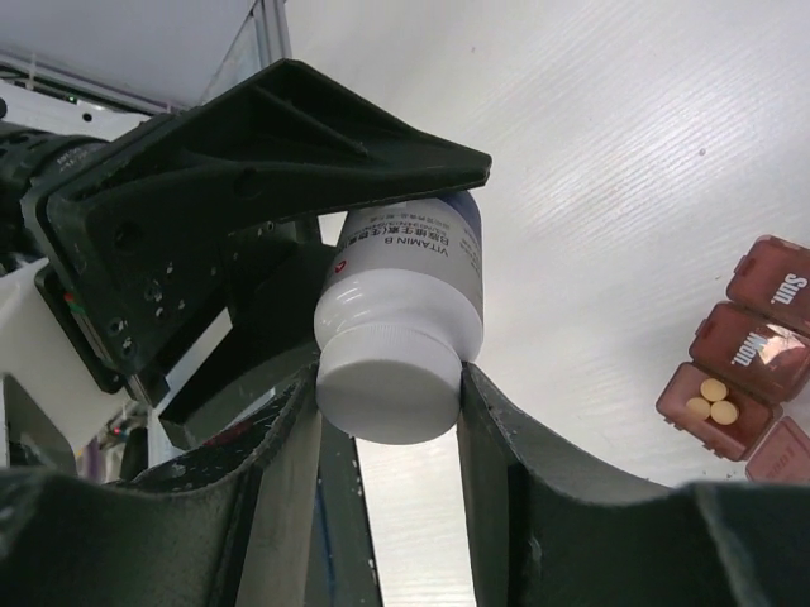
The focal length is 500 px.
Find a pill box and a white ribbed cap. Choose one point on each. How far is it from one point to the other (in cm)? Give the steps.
Pill box: pixel (763, 357), depth ≈ 19.0 cm
White ribbed cap: pixel (389, 380), depth ≈ 12.2 cm
Gap in the image plane ≈ 14.3 cm
Depth gap = 19.0 − 12.2 = 6.8 cm
Total distance = √(gap in the image plane² + depth gap²) = √(14.3² + 6.8²) = 15.8 cm
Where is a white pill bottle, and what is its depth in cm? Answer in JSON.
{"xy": [400, 306], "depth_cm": 12.8}
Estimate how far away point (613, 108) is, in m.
0.269
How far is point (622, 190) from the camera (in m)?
0.262
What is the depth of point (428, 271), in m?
0.132
